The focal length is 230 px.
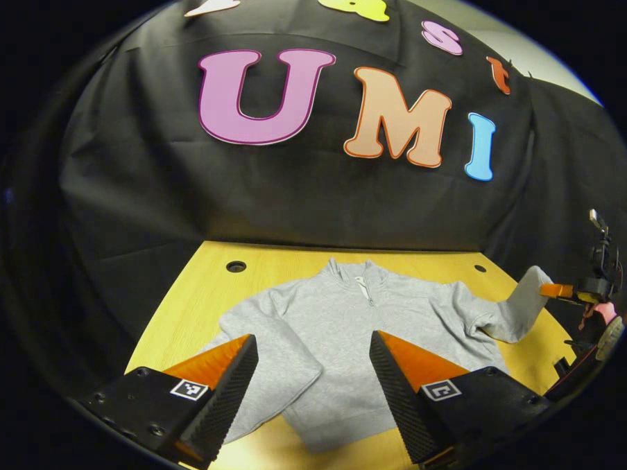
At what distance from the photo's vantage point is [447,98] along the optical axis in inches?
17.04

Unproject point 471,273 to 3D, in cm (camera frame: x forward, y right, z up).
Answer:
(60.0, 53.1, -14.2)

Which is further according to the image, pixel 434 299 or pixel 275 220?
pixel 275 220

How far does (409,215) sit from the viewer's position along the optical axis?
24.09 inches

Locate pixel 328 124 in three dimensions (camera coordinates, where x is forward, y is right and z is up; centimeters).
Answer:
(46.8, 3.4, 30.0)

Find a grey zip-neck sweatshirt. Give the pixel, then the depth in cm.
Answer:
(351, 335), 34.6 cm

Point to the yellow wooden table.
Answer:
(198,293)

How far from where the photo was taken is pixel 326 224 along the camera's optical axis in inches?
24.24

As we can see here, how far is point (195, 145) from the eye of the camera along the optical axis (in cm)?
45.7

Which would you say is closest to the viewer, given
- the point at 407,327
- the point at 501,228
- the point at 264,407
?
the point at 264,407

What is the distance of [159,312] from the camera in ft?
1.12

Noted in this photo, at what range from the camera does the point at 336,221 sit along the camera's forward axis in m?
0.61

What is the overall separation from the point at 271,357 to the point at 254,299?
156 millimetres

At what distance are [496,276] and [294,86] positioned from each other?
0.92m

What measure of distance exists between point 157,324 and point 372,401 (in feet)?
1.30

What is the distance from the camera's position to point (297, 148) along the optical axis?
1.624 feet

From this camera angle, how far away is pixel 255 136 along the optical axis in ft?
1.53

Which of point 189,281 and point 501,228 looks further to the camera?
point 501,228

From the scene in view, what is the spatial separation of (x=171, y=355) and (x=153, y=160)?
1.705 ft
